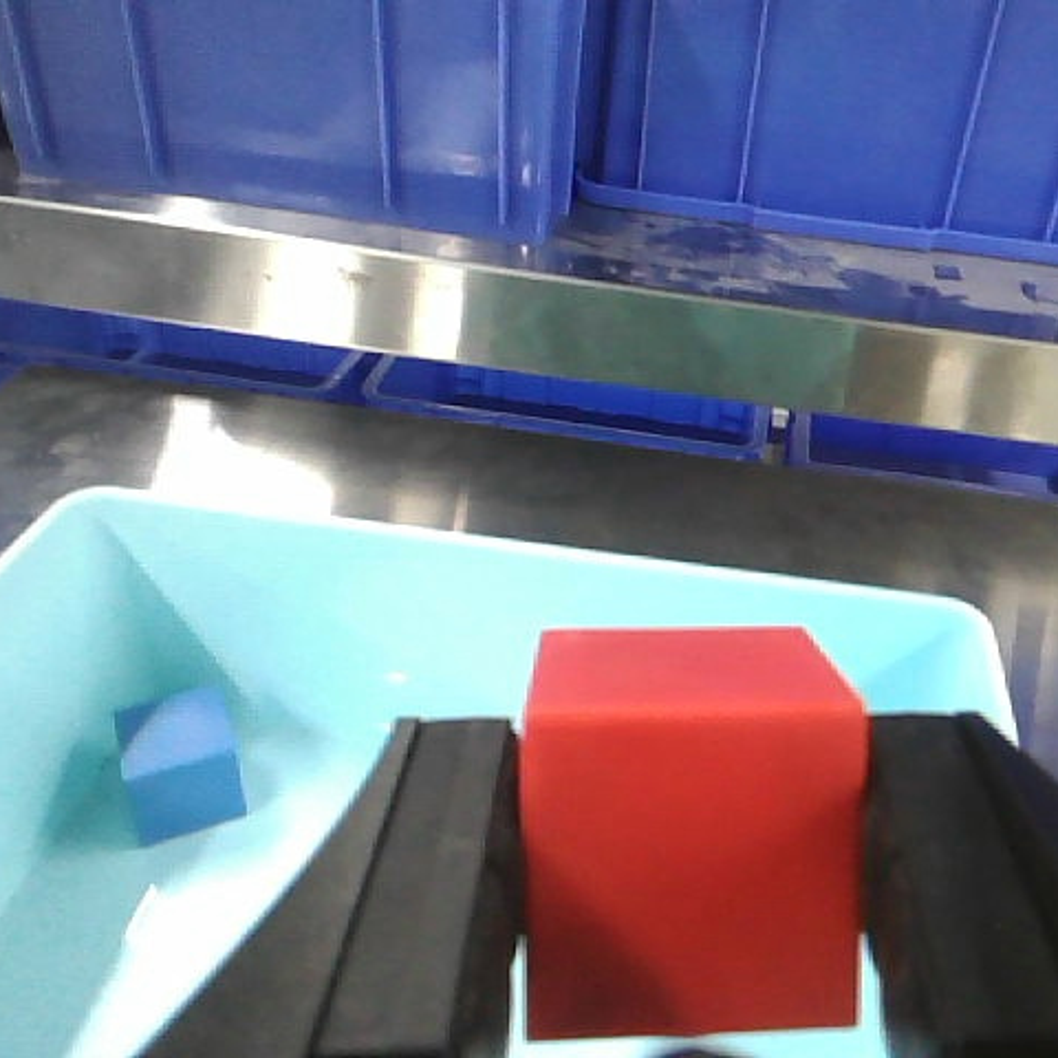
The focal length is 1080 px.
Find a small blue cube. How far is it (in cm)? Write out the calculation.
Pixel: (184, 768)
Edges: (165, 700), (196, 831)
Size in pixels = sqrt((196 - 165)^2 + (831 - 700)^2) = 135 px
Real size: about 4.6 cm
Depth = focal length * real size / size in pixels = 1080 * 4.6 / 135 = 36.8 cm
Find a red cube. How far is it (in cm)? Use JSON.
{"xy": [688, 838], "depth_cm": 10.4}
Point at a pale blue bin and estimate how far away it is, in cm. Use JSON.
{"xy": [638, 578], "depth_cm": 37.1}
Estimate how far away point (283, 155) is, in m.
0.611
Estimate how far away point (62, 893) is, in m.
0.354
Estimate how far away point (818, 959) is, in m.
0.109
